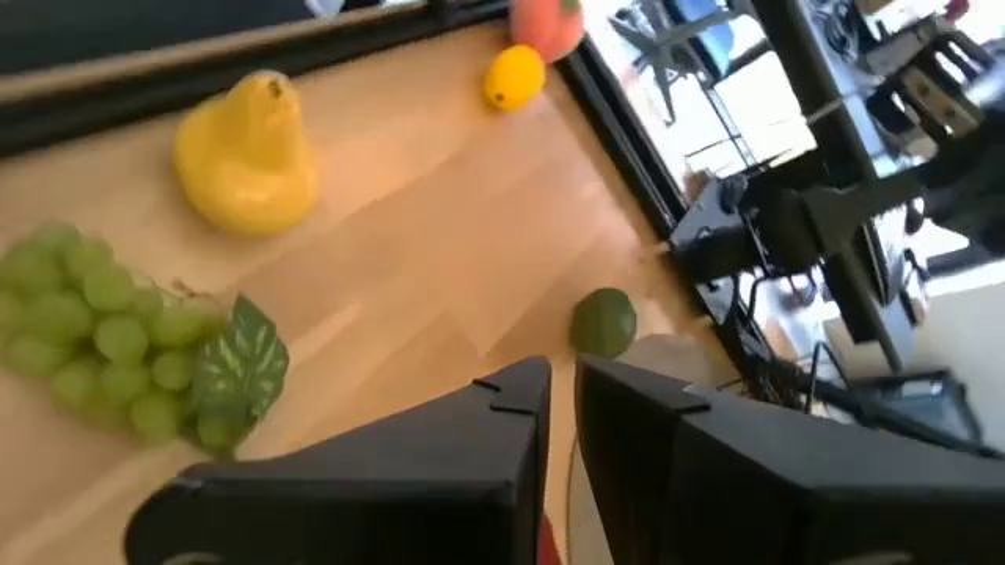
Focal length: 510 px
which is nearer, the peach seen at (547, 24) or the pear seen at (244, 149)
The pear
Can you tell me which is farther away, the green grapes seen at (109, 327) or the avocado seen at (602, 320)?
The avocado
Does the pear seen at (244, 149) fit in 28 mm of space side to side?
No
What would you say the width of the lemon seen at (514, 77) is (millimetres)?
62 mm
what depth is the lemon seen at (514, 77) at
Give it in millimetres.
455 mm
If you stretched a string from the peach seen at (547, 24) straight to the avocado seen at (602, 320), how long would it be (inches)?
10.9 in
